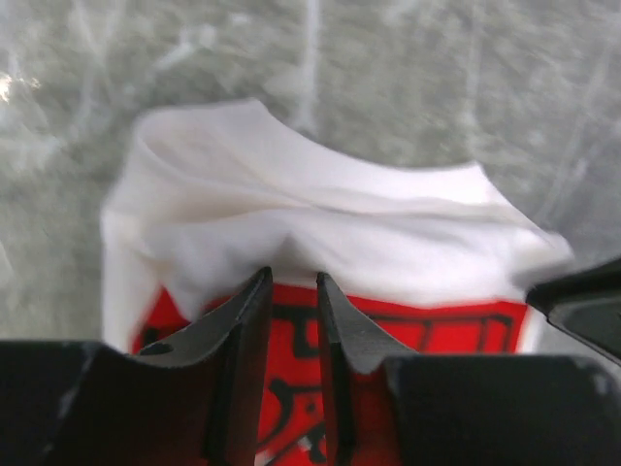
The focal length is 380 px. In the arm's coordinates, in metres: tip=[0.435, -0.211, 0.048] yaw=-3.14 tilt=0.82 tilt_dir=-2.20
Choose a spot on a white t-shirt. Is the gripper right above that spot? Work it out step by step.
White t-shirt: pixel (223, 194)
Spot straight below the gripper: (269, 265)
Offset right in the picture ≈ -0.018 m
Offset up in the picture ≈ 0.032 m
Picture right, in the arm's axes = (cos(yaw), sin(yaw)) = (cos(-3.14), sin(-3.14)) = (-1.000, -0.002)
Picture up, in the arm's axes = (-sin(yaw), cos(yaw)) = (0.002, -1.000)
Move = offset right × picture right + offset up × picture up = -0.018 × (-1.000, -0.002) + 0.032 × (0.002, -1.000) = (0.018, -0.032) m
Goal = tip + move = (0.435, -0.211) + (0.018, -0.032) = (0.453, -0.243) m
Length of the move = √(0.018² + (-0.032)²) = 0.037 m
Lined up (within 0.02 m)? 0.037 ≥ 0.02, so no
